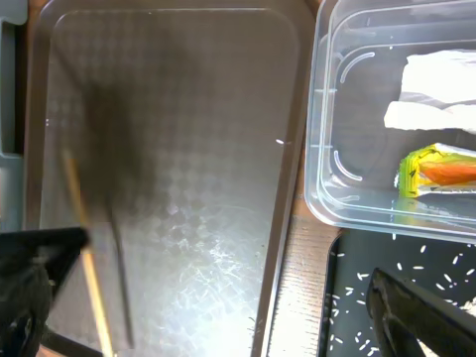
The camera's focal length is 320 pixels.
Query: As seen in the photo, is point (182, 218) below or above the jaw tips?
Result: Above.
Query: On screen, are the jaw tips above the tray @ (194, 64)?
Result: No.
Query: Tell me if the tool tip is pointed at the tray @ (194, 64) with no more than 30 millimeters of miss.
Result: No.
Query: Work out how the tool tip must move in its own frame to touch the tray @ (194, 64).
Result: Left by 11 millimeters, up by 42 millimeters, forward by 246 millimeters.
